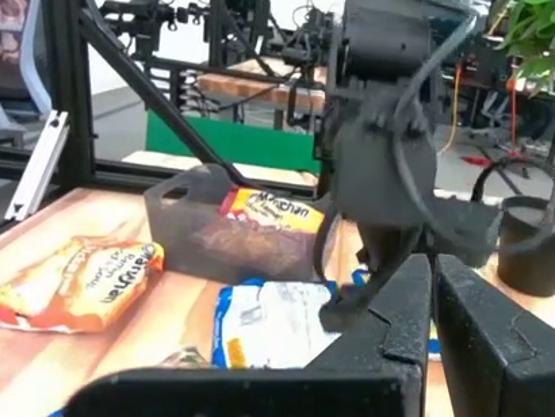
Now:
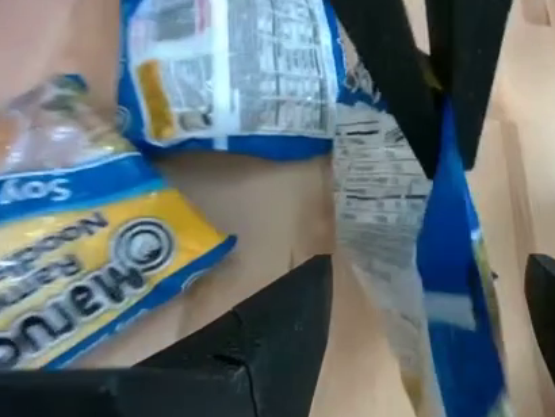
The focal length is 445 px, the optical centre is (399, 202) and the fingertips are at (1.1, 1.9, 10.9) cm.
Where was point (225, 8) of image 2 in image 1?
[278, 308]
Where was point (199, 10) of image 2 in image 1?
[264, 310]
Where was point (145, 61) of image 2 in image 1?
[231, 338]
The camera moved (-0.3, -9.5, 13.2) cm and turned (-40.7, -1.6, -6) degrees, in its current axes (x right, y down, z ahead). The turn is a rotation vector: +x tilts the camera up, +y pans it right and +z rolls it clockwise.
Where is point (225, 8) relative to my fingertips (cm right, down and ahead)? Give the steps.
Match in image 1: (278, 308)
Lens distortion: small
With the camera's turn undone = (278, 308) rotated by (40.7, 1.6, 6) degrees = (287, -42)
Disparity in x = 287 − 225 = 62 px
Pixels from centre = 287 − 399 = -112 px
Depth = (focal length × move right − pixels from centre × move ahead) ÷ disparity = (445 × (-0.3) − (-112) × 13.2) ÷ 62 = (-133.5 − (-1478.4)) ÷ 62 = 1344.9 ÷ 62 = 21.7 cm
Right of the camera = (x − centre x) × depth ÷ focal length = (225 − 399) × 21.7 ÷ 445 = -8.5 cm
Down from the camera = (y − centre y) × depth ÷ focal length = (8 − 202) × 21.7 ÷ 445 = -9.5 cm
From the fingertips = (right, down, depth) − fingertips = (-8.5, -9.5, 21.7) − (1.1, 1.9, 10.9) = (-9.6, -11.4, 10.8) cm
Between the fingers? no
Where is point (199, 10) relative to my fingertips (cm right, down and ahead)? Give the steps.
Match in image 1: (264, 310)
Lens distortion: small
With the camera's turn undone = (264, 310) rotated by (40.7, 1.6, 6) degrees = (272, -41)
Disparity in x = 272 − 199 = 73 px
Pixels from centre = 272 − 399 = -127 px
Depth = (focal length × move right − pixels from centre × move ahead) ÷ disparity = (445 × (-0.3) − (-127) × 13.2) ÷ 73 = (-133.5 − (-1676.4)) ÷ 73 = 1542.9 ÷ 73 = 21.1 cm
Right of the camera = (x − centre x) × depth ÷ focal length = (199 − 399) × 21.1 ÷ 445 = -9.5 cm
Down from the camera = (y − centre y) × depth ÷ focal length = (10 − 202) × 21.1 ÷ 445 = -9.1 cm
From the fingertips = (right, down, depth) − fingertips = (-9.5, -9.1, 21.1) − (1.1, 1.9, 10.9) = (-10.6, -11.0, 10.2) cm
Between the fingers? no
